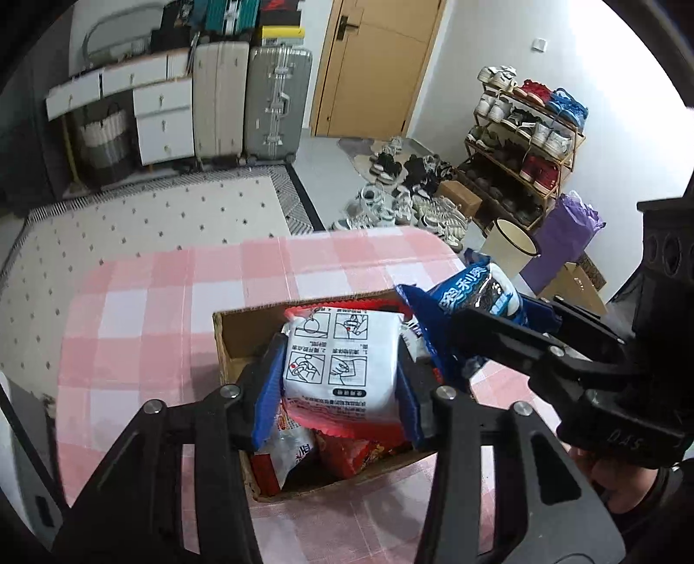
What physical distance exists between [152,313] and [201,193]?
1.410 meters

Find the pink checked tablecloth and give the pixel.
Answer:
(143,312)

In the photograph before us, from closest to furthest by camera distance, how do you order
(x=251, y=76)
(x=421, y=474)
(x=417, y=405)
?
1. (x=417, y=405)
2. (x=421, y=474)
3. (x=251, y=76)

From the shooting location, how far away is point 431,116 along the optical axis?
7.586 ft

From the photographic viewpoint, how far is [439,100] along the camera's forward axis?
2150 mm

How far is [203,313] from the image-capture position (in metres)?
0.376

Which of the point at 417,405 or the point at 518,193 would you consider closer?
the point at 417,405

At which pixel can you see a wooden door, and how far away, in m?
(373, 65), 1.948 m

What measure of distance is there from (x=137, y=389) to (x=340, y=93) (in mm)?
2615

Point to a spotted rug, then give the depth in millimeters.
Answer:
(152, 217), 1267 millimeters

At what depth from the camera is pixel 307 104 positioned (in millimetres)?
2094

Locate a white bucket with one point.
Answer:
[512, 247]

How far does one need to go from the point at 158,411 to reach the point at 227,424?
2.5 cm

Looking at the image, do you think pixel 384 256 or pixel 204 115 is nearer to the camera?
pixel 384 256

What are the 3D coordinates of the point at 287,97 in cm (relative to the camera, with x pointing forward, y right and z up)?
(150.5, -36.2, 118.9)

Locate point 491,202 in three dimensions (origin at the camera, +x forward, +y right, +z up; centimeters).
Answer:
(164.9, 107.4, 50.3)

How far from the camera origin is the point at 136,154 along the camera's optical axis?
4.667 ft

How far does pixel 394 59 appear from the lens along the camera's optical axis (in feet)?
6.358

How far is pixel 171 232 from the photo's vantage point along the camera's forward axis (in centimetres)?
123.1

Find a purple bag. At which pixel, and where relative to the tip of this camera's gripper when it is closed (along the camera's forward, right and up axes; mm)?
(564, 234), offset (1029, 1315, 264)

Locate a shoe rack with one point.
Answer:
(525, 143)

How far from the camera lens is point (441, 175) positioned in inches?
81.11

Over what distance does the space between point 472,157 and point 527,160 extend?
0.597m
